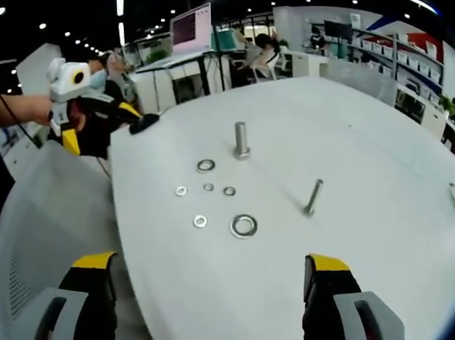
From the image, the width of the washer at (242, 217) is estimated at three centimetres.
